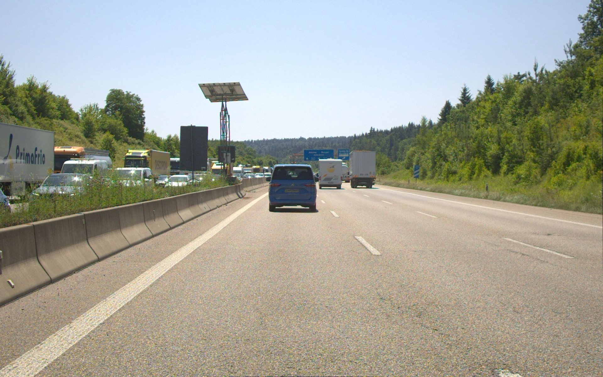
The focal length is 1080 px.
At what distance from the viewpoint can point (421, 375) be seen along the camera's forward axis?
8.03 metres

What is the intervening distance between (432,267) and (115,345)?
28.2ft

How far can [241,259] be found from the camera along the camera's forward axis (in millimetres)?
18072

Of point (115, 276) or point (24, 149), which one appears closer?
point (115, 276)

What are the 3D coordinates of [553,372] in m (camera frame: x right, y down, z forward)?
(1.95, 1.43, 8.24)

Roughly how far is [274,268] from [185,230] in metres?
10.5

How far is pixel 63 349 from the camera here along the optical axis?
9045 millimetres

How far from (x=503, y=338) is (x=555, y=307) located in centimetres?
247

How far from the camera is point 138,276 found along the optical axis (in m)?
15.2

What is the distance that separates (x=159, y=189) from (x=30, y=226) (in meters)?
16.6

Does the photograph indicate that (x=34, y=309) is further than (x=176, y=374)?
Yes

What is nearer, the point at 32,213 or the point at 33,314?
the point at 33,314

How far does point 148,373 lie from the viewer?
7.99 metres

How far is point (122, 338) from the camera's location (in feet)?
31.8

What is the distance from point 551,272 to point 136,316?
7531 millimetres

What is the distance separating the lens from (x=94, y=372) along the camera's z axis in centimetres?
800

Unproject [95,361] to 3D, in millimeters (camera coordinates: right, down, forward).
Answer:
(-1605, 1377, 8449)

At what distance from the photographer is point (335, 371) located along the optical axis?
8.13 meters

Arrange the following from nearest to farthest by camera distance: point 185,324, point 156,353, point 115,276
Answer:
point 156,353, point 185,324, point 115,276

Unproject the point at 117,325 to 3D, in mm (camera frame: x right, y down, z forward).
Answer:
(-1756, 1354, 10393)

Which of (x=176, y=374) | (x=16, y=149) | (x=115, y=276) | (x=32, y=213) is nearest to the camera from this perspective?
(x=176, y=374)

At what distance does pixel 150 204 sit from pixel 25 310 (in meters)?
13.1

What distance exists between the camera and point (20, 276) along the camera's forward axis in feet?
42.0
